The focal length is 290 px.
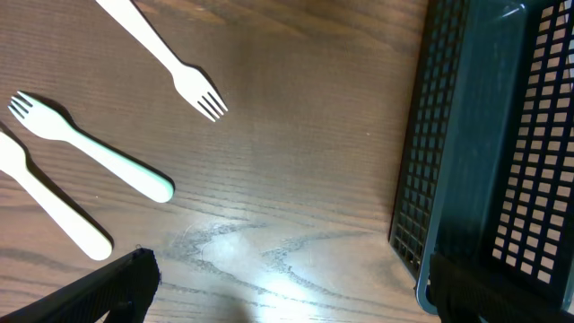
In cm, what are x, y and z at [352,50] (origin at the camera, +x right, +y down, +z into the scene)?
(6.0, -10.6, 27.7)

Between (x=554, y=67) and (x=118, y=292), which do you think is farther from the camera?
(x=554, y=67)

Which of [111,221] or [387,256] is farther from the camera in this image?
[387,256]

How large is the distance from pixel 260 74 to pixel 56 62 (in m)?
0.179

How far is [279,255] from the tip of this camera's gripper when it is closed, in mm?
205

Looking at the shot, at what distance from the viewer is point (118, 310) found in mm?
82

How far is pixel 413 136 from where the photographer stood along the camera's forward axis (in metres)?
0.264

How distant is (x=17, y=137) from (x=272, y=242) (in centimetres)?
24.9

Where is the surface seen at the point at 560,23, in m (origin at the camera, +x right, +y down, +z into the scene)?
(0.236, -0.120, 0.252)

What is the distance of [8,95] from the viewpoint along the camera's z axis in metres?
0.252

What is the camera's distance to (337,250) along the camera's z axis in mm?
296

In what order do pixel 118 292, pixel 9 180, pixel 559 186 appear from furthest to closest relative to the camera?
1. pixel 9 180
2. pixel 559 186
3. pixel 118 292

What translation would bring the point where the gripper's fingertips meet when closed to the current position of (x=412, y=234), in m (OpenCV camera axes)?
(0.101, 0.026, 0.142)

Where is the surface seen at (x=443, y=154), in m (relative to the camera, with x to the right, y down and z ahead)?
(0.109, -0.005, 0.205)

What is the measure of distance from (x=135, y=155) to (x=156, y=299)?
142 mm

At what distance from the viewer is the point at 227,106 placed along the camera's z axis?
0.889 feet

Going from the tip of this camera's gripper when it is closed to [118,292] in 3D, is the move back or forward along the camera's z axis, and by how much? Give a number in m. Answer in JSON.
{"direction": "back", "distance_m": 0.017}

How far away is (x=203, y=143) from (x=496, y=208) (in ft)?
0.969

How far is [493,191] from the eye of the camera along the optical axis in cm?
29.5

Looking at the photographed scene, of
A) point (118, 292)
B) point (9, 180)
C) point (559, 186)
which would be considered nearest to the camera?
point (118, 292)

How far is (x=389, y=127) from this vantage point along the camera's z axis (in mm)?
288

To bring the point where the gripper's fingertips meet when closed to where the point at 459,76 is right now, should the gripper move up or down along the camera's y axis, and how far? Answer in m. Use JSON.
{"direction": "up", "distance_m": 0.093}

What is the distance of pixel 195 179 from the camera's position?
27.5 cm

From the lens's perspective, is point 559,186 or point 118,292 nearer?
point 118,292

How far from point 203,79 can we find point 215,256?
16.8 cm

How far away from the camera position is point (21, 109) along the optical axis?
0.250 metres

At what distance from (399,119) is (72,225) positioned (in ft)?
1.073
